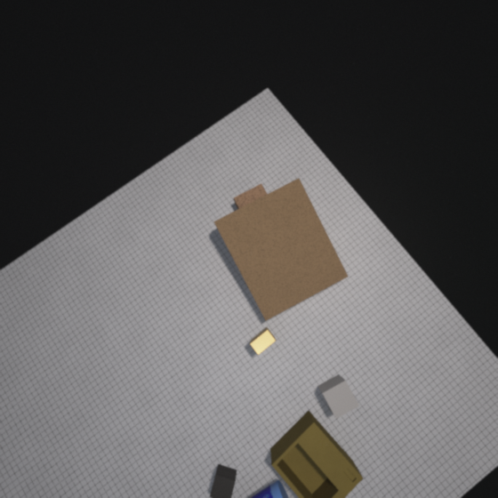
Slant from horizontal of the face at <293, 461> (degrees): 0
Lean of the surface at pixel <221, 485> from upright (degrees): 90
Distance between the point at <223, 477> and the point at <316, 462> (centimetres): 16
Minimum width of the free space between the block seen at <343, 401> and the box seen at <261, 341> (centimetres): 12
